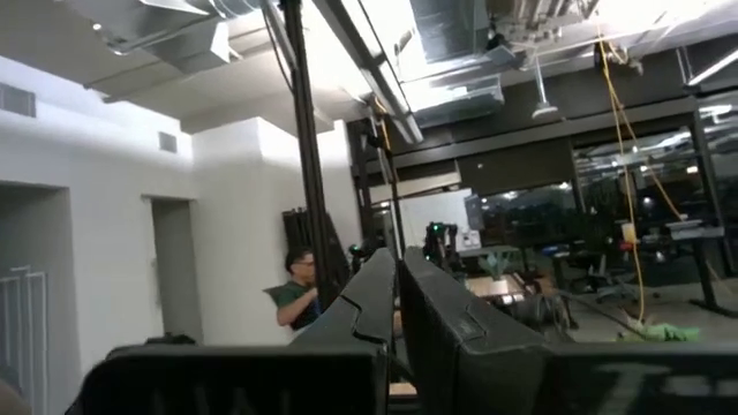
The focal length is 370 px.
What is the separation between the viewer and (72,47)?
123.61 inches

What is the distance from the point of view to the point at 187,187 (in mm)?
4748

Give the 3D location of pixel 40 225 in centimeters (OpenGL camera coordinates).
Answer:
(-301.3, -21.1, -340.6)

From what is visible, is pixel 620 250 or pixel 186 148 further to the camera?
pixel 186 148

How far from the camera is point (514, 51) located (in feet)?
10.922

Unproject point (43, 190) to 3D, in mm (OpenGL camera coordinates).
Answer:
(-3020, 110, -3438)

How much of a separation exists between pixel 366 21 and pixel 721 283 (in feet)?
14.185

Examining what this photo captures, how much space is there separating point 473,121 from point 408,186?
1129mm

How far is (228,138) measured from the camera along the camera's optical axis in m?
4.779

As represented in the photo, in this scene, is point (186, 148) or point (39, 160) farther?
point (186, 148)

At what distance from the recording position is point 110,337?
352.0 cm

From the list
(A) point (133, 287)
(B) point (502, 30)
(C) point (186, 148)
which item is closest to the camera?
(B) point (502, 30)

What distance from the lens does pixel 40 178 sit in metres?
3.262

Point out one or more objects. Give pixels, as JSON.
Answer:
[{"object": "person", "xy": [293, 293]}]

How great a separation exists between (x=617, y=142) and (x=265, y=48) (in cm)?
391.5

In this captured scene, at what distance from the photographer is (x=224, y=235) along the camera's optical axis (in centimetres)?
461.9

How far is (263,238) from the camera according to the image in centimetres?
448.8

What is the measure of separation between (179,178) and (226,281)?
4.677ft
